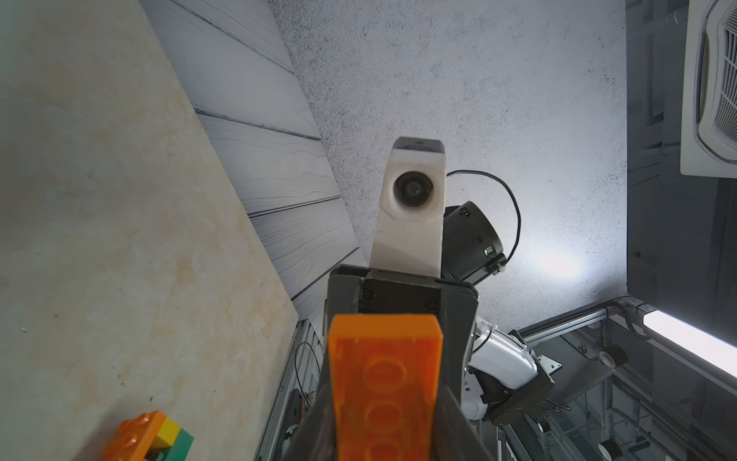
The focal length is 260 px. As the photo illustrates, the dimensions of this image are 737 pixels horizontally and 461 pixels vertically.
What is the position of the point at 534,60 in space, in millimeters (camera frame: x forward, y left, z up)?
(613, -373, 409)

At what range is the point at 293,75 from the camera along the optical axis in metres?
0.564

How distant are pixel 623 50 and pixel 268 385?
3.428 ft

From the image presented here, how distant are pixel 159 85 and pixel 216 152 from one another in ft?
0.439

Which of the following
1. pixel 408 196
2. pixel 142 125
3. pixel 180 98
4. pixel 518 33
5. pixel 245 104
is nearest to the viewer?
pixel 408 196

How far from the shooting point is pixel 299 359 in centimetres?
57.5

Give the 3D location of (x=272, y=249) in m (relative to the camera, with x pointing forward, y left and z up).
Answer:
(0.640, 0.260, -0.014)

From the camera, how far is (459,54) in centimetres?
60.1

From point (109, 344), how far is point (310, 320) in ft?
1.624

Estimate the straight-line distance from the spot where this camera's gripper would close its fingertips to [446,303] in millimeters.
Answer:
62

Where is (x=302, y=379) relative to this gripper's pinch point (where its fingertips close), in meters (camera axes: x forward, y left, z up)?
(0.464, 0.162, -0.224)

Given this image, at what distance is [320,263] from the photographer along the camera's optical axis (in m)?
0.693

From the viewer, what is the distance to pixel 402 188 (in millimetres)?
134

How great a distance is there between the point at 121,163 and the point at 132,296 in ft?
0.503

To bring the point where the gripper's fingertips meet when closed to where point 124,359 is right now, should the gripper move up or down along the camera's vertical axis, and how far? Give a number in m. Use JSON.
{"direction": "down", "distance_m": 0.049}

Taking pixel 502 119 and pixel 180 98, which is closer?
pixel 180 98

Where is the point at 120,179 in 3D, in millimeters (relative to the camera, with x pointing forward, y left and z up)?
(296, 296, 69)

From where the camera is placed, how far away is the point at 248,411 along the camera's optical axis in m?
0.382

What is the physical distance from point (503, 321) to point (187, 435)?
0.834 meters

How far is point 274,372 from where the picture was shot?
1.590 feet

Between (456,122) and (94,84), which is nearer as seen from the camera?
(94,84)

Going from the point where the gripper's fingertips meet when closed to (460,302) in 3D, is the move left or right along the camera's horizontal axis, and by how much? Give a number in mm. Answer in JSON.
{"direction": "right", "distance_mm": 45}

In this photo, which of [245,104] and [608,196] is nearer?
[245,104]

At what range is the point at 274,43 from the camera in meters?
0.535

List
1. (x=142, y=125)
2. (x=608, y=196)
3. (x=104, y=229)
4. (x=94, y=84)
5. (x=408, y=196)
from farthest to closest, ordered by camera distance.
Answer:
(x=608, y=196) > (x=142, y=125) > (x=94, y=84) > (x=104, y=229) > (x=408, y=196)

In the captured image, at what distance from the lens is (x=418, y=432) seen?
0.242ft

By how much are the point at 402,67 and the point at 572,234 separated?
646 millimetres
